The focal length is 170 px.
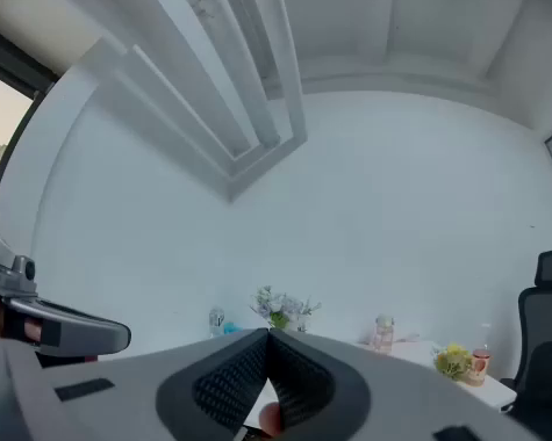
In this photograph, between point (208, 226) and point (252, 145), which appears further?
point (252, 145)

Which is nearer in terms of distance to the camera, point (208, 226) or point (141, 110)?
point (141, 110)

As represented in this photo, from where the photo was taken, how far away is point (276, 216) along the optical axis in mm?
1056

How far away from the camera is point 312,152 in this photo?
1.129 m

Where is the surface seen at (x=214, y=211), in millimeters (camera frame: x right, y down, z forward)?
(-360, -56, 1001)

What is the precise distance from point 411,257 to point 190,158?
1.265 meters

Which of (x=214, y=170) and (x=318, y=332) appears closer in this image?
(x=318, y=332)

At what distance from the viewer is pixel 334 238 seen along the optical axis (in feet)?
3.059

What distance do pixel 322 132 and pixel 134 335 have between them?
1.472 meters

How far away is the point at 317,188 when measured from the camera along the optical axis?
104.3 centimetres

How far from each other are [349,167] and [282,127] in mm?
582

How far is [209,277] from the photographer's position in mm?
882

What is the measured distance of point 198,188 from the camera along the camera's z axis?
0.874 metres

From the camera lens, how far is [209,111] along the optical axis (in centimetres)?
93.1

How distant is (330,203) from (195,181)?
0.744 metres

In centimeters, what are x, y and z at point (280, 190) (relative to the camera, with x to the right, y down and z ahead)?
(2.9, -18.5, 109.8)

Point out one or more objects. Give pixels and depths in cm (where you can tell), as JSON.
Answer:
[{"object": "small jar", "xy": [384, 331], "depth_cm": 61.2}, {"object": "yellow flowers", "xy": [453, 361]}]

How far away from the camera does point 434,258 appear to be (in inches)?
29.98
